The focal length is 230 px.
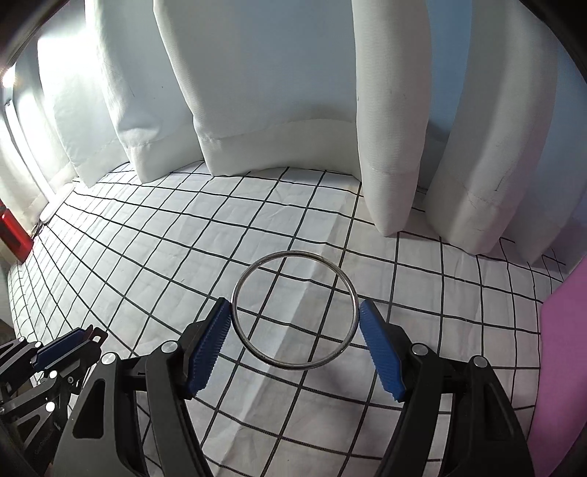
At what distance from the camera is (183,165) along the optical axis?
0.305m

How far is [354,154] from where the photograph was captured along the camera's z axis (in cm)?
23.3

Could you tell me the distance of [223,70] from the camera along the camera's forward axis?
0.154 metres

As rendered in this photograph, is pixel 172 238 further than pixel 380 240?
Yes

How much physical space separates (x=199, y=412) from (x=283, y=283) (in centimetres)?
11.9

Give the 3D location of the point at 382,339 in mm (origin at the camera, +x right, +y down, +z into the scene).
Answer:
(36, 37, 82)

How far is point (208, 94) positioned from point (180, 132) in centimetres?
12.5

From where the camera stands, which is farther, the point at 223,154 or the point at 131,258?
the point at 223,154

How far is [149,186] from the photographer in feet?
0.939

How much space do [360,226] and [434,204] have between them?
0.279 feet

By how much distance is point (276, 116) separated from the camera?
0.209 m

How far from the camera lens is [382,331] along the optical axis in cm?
8.5

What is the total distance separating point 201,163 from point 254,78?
0.566ft

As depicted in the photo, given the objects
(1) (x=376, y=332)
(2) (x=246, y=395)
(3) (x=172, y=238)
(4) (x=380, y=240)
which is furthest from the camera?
(3) (x=172, y=238)

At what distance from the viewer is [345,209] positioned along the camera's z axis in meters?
0.217

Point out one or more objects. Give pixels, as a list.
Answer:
- silver ring bangle (294, 308)

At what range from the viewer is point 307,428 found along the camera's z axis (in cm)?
10.9

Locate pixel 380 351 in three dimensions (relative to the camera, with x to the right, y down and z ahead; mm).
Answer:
(36, 42, 82)
